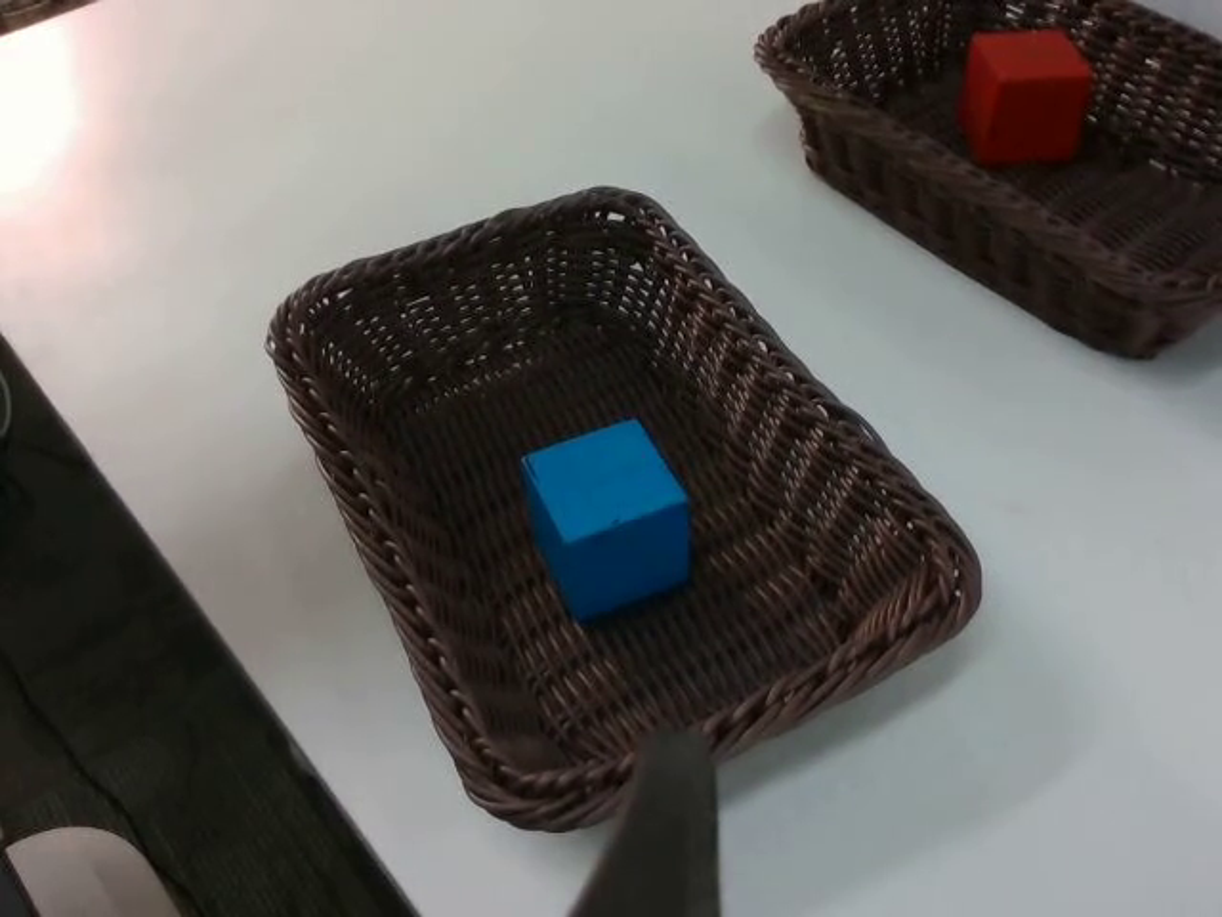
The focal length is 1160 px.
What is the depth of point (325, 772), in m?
0.430
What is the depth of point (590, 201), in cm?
55.2
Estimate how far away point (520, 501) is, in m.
0.504
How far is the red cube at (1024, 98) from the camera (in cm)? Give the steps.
Physical span ≈ 6.6 cm
Edge pixels: (961, 98), (1089, 98)
Apparent span = 1089 - 961 = 128 px
Distance = focal length · physical span / apparent span = 1160 · 6.6 / 128 = 59.8 cm
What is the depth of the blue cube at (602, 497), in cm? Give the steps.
Physical span ≈ 6.8 cm
Edge pixels: (579, 437), (642, 599)
Apparent span = √((642 - 579)² + (599 - 437)²) = 174 px
Distance = focal length · physical span / apparent span = 1160 · 6.8 / 174 = 45.3 cm
